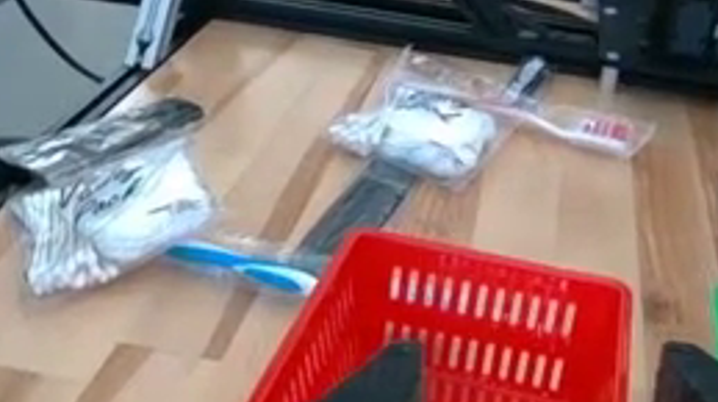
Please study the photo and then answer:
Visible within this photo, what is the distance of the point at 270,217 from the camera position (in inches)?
18.52

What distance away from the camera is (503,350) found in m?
0.354

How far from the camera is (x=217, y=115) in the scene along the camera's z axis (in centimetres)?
56.9

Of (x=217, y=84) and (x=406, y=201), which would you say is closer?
(x=406, y=201)

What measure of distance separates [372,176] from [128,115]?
0.149 metres

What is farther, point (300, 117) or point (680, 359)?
point (300, 117)

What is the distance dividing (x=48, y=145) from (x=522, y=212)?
25.7cm

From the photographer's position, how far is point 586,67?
660mm

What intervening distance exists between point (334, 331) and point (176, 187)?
0.428 feet

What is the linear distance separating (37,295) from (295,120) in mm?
212

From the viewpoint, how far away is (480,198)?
19.74 inches

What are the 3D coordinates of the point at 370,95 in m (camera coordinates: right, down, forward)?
(0.009, -0.070, 0.608)

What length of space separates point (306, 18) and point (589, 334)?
1.410 feet

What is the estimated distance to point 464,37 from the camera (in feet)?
2.213

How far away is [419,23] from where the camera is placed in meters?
0.683

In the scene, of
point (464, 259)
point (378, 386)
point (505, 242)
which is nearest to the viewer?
point (378, 386)

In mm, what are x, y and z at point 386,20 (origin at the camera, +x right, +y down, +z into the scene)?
(23, -136, 685)

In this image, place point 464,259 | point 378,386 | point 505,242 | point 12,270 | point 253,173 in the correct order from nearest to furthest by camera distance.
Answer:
1. point 378,386
2. point 464,259
3. point 12,270
4. point 505,242
5. point 253,173

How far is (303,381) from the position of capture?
309 mm

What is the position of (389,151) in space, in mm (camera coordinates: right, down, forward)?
(19, -29, 521)

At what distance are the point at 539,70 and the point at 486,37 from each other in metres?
0.054

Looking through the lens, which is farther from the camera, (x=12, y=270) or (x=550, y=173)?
(x=550, y=173)

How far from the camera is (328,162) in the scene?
524 mm
